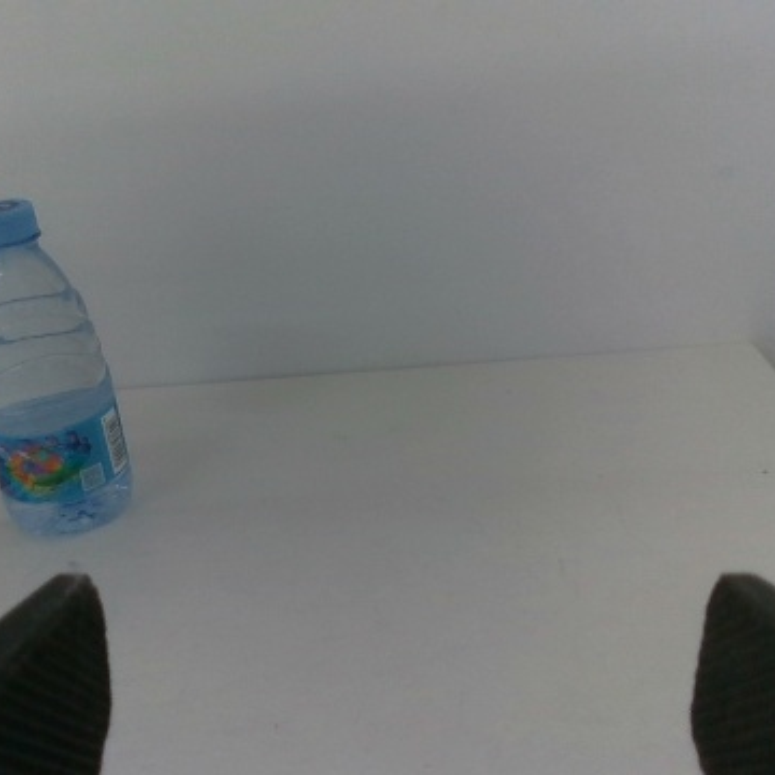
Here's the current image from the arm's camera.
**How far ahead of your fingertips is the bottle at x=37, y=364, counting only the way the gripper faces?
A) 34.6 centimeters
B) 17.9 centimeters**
A

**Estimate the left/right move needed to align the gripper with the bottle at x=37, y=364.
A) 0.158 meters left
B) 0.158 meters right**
A

